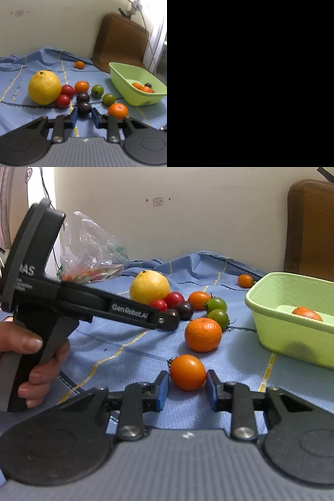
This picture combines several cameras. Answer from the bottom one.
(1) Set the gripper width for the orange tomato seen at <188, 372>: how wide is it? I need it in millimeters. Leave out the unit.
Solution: 26
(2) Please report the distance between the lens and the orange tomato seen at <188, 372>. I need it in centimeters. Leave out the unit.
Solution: 13.4
